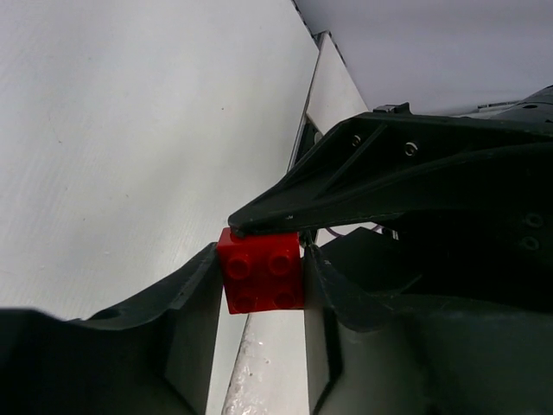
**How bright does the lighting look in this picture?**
Rather dim, with dark shadows

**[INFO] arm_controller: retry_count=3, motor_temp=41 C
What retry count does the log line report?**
The log line reports a retry count of 3.

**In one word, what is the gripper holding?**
Brick

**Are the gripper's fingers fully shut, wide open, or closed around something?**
Closed around something

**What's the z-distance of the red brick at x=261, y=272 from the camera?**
131mm, roughly.

